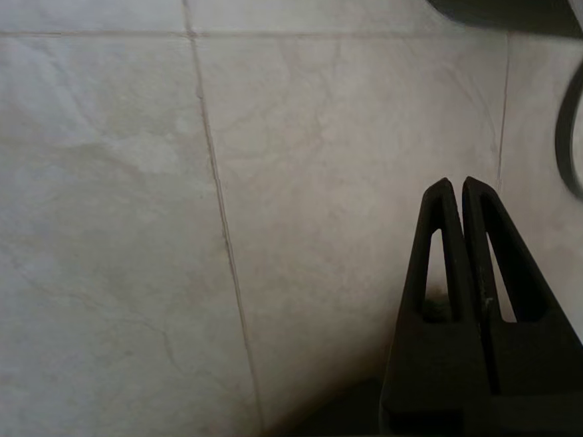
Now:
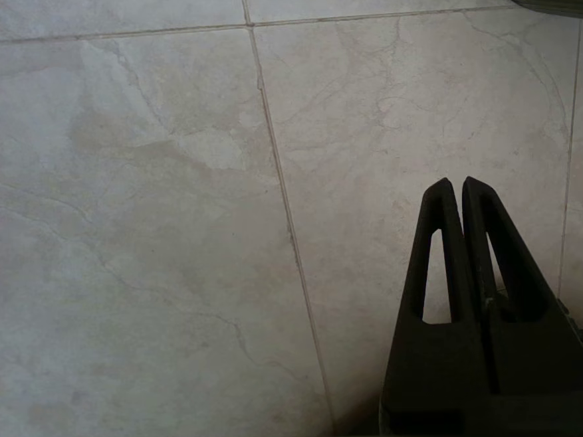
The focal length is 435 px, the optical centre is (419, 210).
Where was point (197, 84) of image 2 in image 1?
[132, 88]
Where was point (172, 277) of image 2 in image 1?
[96, 282]
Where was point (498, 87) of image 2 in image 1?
[432, 107]
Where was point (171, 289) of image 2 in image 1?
[94, 294]
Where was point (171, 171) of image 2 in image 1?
[101, 173]
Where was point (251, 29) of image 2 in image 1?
[192, 38]
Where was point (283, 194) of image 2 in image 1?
[219, 201]
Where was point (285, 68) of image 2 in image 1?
[225, 78]
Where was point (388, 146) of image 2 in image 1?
[326, 158]
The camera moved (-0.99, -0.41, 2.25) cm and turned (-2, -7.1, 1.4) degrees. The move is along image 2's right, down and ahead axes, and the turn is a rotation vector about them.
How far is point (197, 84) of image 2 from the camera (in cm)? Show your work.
In image 1: (132, 88)
Lens distortion: small
Corrected for the turn = (132, 88) rotated by (2, 7.1, -1.4) degrees = (199, 87)
Shift in y = 87 - 84 = 3 px, too small to triangulate
Depth ~ 32.7 cm
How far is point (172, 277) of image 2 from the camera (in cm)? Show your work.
In image 1: (96, 282)
Lens distortion: small
Corrected for the turn = (96, 282) rotated by (2, 7.1, -1.4) degrees = (176, 268)
Shift in y = 268 - 277 = -9 px, too small to triangulate
Depth ~ 37.3 cm
